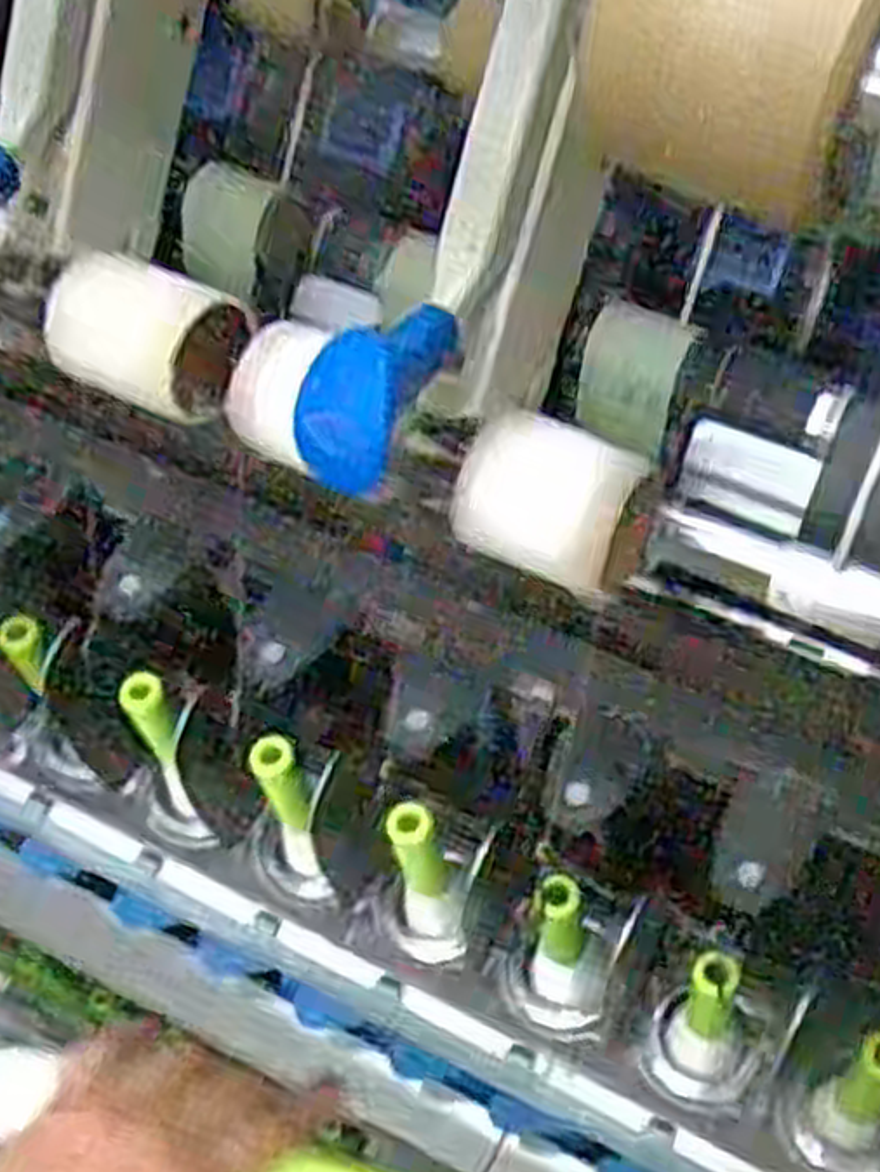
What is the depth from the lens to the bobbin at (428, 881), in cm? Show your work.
Edge pixels: (421, 802), (448, 961)
True span across the view ~ 7.3 cm
Span in the image = sqrt((448 - 421)**2 + (961 - 802)**2) = 161 px
Focal length ~ 1330 px
Distance = focal length * true span / span in the image = 1330 * 7.3 / 161 = 60.3 cm
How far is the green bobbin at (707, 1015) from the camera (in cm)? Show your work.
Edge pixels: (711, 949), (704, 1082)
True span across the view ~ 5.6 cm
Span in the image = sqrt((711 - 704)**2 + (1082 - 949)**2) = 133 px
Distance = focal length * true span / span in the image = 1330 * 5.6 / 133 = 56.0 cm
